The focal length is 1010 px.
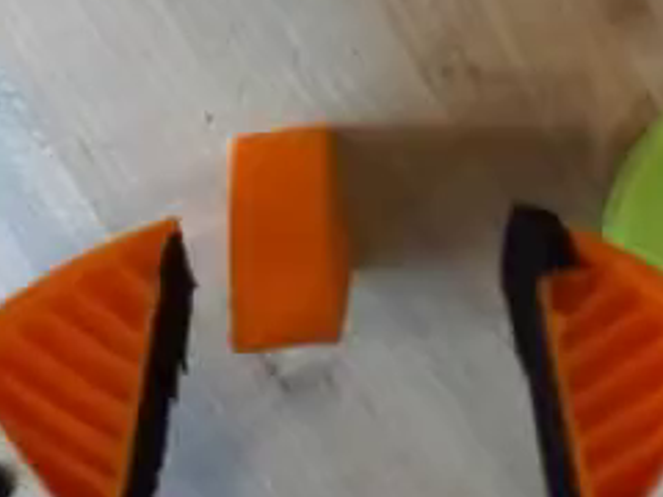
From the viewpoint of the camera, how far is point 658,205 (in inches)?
9.48

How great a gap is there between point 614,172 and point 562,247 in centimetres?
7.2

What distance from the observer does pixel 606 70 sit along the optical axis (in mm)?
255

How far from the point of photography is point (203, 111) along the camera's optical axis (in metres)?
0.259

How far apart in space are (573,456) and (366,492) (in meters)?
0.106

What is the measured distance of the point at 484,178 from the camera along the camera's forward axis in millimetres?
259

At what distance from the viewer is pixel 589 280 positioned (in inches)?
7.50

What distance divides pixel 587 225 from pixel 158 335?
4.85 inches

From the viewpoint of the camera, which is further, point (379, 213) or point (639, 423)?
point (379, 213)

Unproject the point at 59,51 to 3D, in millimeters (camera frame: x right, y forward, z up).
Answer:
(-70, 259, 51)

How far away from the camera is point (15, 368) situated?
174mm

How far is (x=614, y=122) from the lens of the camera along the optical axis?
0.257 meters

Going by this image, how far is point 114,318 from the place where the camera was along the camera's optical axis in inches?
7.26

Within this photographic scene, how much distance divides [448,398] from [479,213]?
49 mm

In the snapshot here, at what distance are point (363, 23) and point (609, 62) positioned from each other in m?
0.063

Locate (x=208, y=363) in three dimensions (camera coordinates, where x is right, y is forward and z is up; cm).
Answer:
(-3.2, 26.6, -3.0)

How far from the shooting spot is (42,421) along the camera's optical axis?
167 millimetres

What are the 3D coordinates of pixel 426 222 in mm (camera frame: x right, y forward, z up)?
(24, 260, 7)

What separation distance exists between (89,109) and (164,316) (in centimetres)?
9.0

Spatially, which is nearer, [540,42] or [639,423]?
[639,423]

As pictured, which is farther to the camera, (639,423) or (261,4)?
(261,4)
